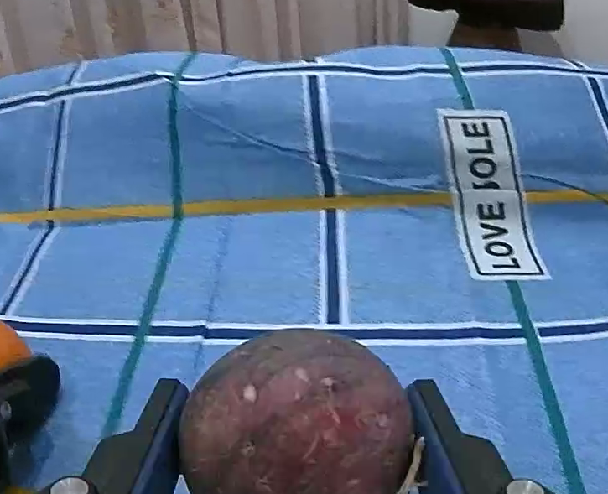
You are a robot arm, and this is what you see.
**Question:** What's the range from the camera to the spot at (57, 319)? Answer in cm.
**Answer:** 20.7 centimetres

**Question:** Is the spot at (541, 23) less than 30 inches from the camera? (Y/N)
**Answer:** N

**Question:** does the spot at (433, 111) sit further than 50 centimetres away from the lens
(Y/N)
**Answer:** N

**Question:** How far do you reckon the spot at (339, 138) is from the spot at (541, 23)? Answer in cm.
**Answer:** 174.8 centimetres

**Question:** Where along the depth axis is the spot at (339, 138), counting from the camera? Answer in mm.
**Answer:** 247 millimetres

